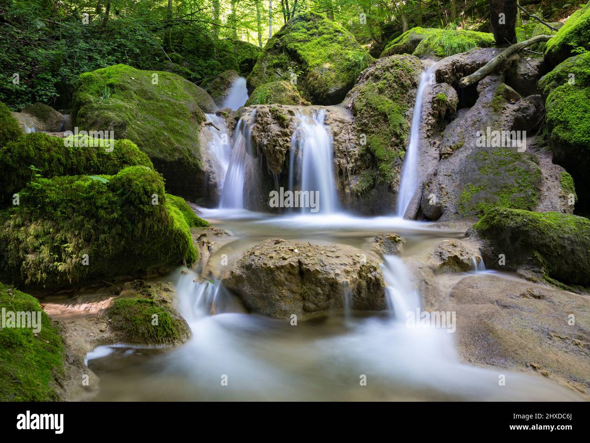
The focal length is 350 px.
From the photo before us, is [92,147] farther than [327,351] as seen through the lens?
Yes

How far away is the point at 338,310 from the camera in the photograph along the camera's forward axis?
4.17 metres

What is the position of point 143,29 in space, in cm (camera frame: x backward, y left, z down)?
(-1260, 540, -683)

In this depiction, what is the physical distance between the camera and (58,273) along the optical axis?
11.5ft

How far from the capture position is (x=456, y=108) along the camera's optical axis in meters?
8.94

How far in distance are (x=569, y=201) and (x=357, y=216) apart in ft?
13.5

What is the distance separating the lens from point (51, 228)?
11.8ft

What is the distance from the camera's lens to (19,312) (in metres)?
2.75

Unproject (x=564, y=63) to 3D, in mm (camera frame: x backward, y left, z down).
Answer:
(-7296, -5549, -3239)

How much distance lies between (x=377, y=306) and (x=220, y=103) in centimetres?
1187

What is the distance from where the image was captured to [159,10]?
14960mm

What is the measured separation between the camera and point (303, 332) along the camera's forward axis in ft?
12.5

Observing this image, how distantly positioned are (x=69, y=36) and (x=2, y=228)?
36.8ft

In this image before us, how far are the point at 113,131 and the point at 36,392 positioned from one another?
7.14 metres

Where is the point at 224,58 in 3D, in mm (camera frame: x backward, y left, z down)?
(-17042, 3405, -7846)

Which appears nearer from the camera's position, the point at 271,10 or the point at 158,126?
the point at 158,126

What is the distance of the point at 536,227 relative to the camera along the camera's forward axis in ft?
15.7

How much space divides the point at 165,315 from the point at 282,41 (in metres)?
13.3

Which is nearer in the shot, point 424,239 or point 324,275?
point 324,275

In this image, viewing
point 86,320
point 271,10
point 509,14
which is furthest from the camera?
point 271,10

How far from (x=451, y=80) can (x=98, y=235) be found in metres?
9.18

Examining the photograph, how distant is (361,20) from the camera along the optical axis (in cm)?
1613

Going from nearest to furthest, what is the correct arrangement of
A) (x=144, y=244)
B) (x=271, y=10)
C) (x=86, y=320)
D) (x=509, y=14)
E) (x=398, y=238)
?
(x=86, y=320), (x=144, y=244), (x=398, y=238), (x=509, y=14), (x=271, y=10)
